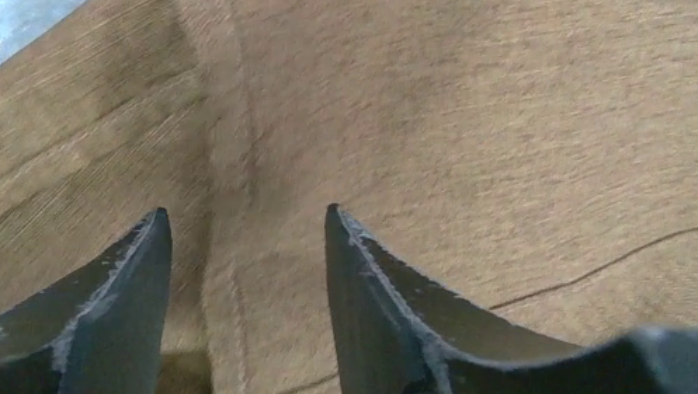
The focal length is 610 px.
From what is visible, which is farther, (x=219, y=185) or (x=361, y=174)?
(x=361, y=174)

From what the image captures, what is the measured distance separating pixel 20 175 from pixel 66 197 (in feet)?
0.047

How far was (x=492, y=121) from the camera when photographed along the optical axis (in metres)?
0.208

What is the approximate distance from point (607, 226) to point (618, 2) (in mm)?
82

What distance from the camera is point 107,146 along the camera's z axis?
169mm

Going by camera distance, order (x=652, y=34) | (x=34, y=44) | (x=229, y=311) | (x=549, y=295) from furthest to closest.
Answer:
(x=549, y=295) → (x=652, y=34) → (x=229, y=311) → (x=34, y=44)

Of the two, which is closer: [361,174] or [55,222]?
[55,222]

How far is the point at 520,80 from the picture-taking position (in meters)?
0.207

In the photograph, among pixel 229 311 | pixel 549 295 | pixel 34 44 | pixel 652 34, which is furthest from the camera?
pixel 549 295

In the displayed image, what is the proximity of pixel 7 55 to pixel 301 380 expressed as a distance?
12.9cm

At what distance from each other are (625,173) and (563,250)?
36 millimetres

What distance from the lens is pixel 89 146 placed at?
0.167m

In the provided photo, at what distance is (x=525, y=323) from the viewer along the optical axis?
238 mm

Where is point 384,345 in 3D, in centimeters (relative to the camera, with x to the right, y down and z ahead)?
(0.4, 2.1, 8.8)

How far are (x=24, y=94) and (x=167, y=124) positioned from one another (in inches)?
1.62

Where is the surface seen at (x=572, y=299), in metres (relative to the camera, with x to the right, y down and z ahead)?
(0.081, 0.037, 0.244)

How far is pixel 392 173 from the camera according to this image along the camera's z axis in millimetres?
198

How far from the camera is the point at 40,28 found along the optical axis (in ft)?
0.514

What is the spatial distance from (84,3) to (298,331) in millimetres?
116

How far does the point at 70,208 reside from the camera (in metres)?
0.169

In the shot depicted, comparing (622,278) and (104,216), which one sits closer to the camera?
(104,216)

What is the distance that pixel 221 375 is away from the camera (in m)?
0.174

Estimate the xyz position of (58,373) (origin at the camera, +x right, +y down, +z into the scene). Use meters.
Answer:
(-0.031, 0.019, 0.061)
